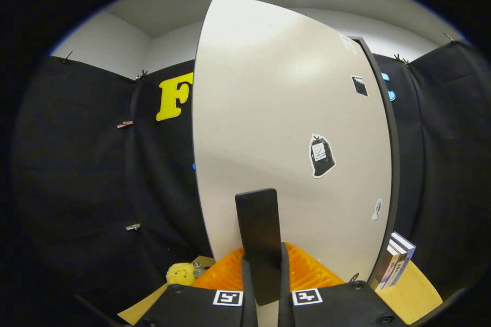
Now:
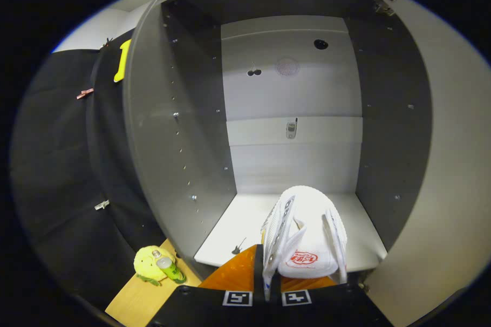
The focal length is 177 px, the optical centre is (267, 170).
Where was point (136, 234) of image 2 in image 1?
[161, 256]
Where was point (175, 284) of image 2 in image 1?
hidden
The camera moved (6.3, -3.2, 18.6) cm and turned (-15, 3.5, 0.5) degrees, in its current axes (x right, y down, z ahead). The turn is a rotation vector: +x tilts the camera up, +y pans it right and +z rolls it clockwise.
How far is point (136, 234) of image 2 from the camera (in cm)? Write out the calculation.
In image 1: (161, 256)
Lens distortion: too large to triangulate
Depth ≈ 73.2 cm
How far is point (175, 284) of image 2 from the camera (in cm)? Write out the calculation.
In image 1: hidden, so can't triangulate
Depth ≈ 42.9 cm
